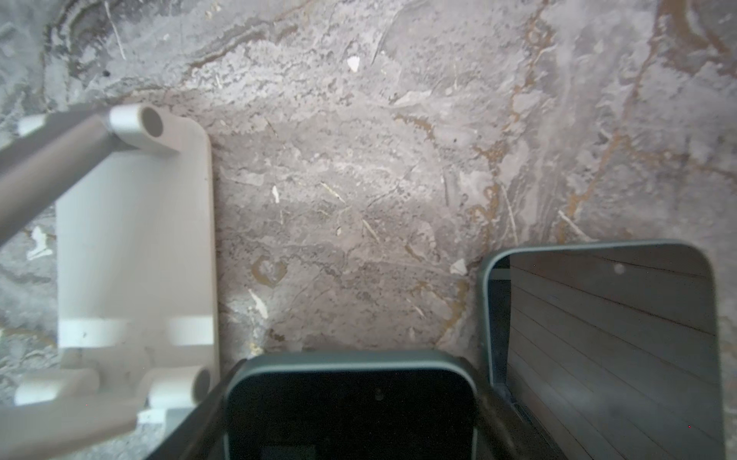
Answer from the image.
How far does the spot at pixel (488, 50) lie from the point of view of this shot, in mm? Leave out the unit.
100
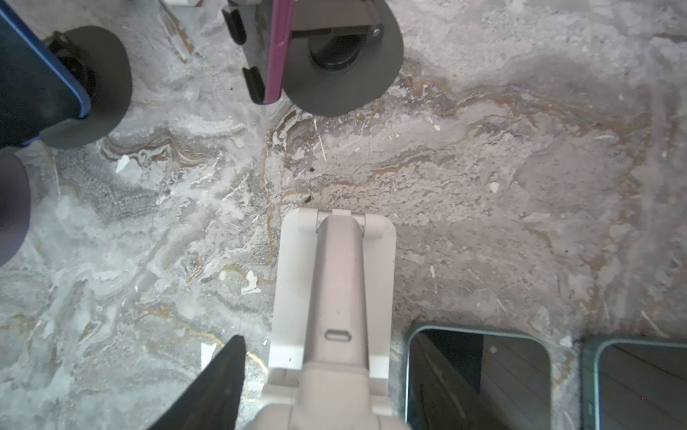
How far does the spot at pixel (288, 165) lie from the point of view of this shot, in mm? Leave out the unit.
153
